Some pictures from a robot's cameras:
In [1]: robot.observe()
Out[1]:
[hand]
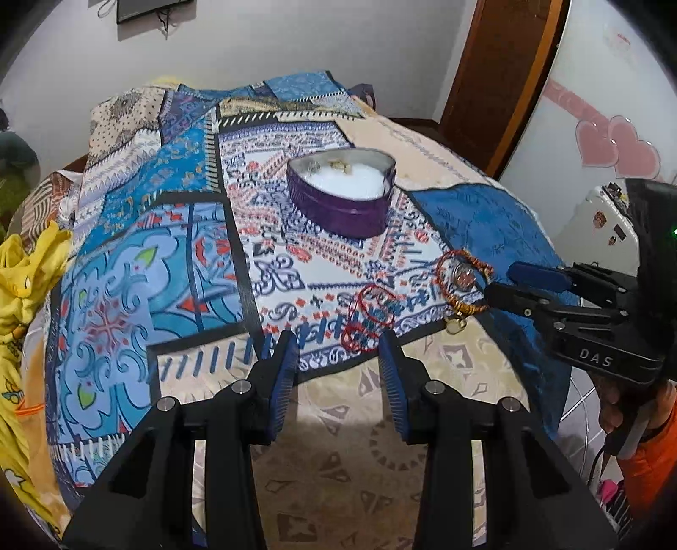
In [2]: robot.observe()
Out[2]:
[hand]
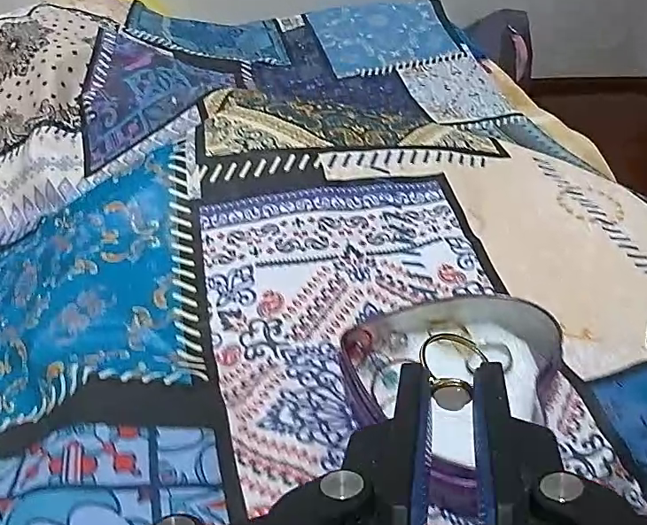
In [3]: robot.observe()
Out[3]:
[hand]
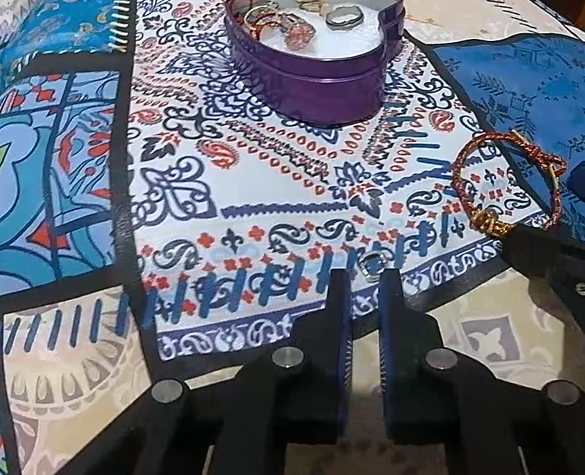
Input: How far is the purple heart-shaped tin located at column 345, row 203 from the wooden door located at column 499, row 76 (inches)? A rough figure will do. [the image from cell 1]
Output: about 78 inches
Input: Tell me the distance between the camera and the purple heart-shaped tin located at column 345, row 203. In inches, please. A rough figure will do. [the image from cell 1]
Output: about 7 inches
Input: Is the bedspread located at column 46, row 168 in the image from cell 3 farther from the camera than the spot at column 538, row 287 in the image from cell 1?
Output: no
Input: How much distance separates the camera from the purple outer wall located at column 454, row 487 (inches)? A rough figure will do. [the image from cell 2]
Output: about 8 inches
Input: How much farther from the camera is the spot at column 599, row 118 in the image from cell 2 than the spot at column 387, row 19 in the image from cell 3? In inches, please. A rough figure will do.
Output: 65 inches
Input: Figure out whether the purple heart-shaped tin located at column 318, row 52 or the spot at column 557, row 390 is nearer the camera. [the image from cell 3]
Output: the spot at column 557, row 390
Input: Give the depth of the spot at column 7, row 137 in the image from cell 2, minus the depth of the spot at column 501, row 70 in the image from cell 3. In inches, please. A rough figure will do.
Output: 12 inches
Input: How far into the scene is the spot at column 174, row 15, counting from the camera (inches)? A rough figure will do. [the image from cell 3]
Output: about 9 inches
